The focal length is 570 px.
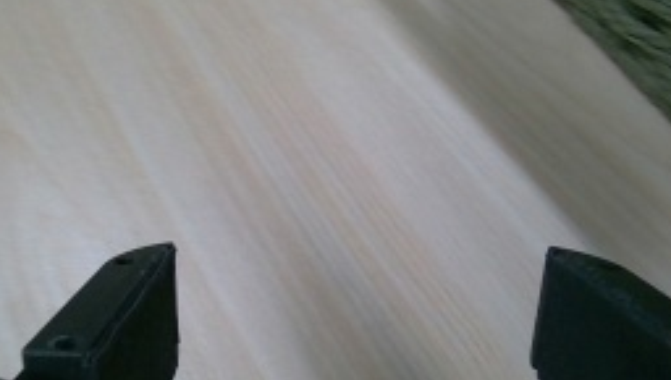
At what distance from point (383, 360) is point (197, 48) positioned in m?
0.119

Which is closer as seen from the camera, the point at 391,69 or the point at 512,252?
the point at 512,252

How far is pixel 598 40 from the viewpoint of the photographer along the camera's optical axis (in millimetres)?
177

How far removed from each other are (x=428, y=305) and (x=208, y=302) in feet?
0.205

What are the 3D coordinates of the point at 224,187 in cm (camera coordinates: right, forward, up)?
(-3.4, 17.5, 0.1)

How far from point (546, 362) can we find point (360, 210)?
0.256ft

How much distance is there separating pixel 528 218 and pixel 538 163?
0.056ft

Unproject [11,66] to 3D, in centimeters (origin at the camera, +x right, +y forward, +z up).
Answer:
(-11.6, 20.2, 4.4)

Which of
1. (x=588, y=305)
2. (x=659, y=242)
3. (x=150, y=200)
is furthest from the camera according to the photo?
(x=150, y=200)

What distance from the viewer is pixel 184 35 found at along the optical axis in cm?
19.8

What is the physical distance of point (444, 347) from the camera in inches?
5.93

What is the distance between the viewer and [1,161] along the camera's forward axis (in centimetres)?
18.7

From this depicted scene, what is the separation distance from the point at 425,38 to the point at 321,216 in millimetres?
67

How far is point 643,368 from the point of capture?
7.4cm

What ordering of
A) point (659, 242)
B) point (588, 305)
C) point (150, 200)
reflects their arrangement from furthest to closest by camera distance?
1. point (150, 200)
2. point (659, 242)
3. point (588, 305)

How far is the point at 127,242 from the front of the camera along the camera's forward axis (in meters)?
0.172

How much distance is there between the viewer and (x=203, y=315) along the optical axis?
16.1cm

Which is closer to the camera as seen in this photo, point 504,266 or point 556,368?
point 556,368

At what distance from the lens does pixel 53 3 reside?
210 mm

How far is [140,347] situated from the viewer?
0.078 m

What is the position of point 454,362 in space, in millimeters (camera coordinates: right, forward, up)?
(31, 149, -46)

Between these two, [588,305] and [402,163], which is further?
[402,163]

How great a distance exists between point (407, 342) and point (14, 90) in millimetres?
160
